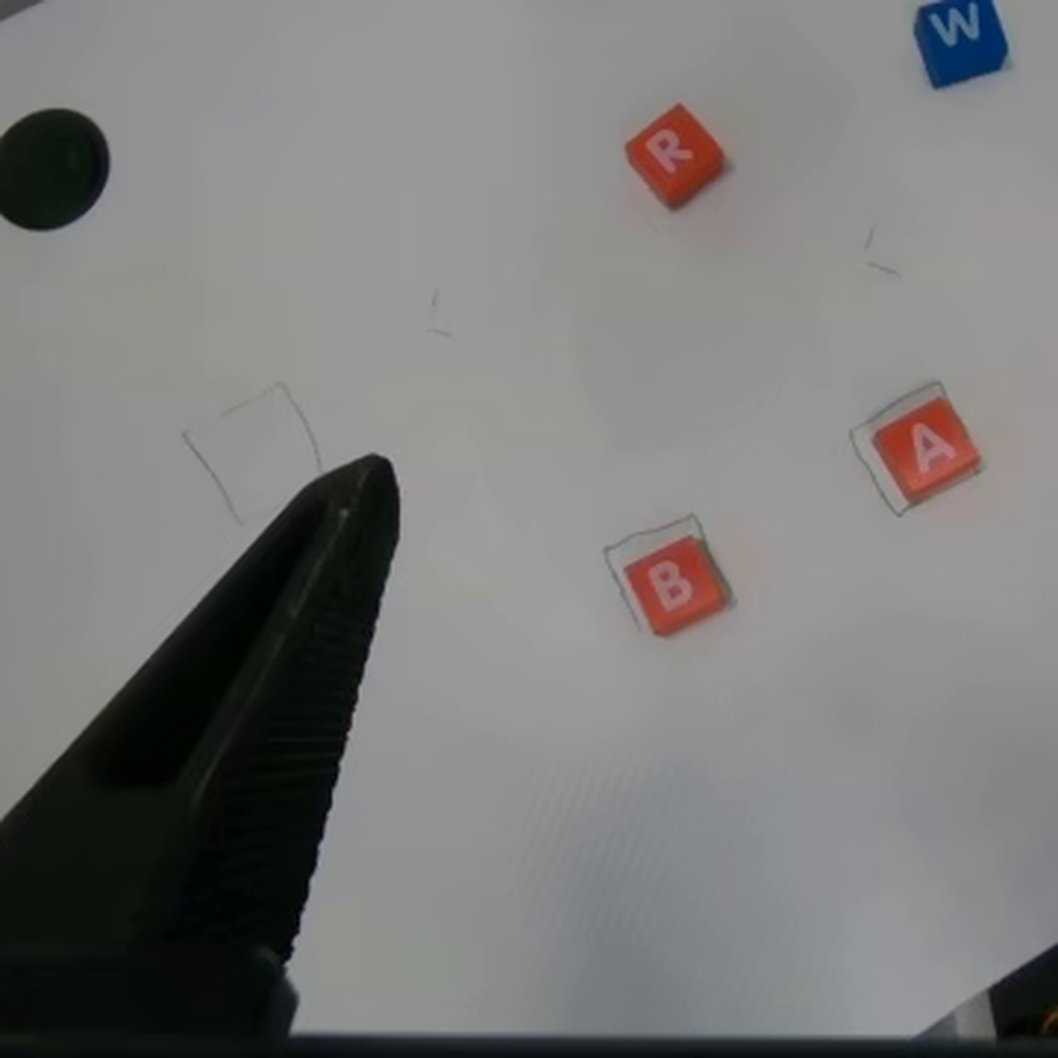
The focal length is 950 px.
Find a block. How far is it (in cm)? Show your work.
Pixel: (674, 151)
Edge pixels: (650, 124), (702, 188)
Apparent span = √((702 - 650)² + (188 - 124)²) = 82 px
True span ≈ 3.4 cm
Distance from the camera = focal length · true span / apparent span = 950 · 3.4 / 82 = 39.4 cm
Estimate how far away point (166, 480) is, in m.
0.406
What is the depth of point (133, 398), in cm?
41.3
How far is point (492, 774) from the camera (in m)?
0.377
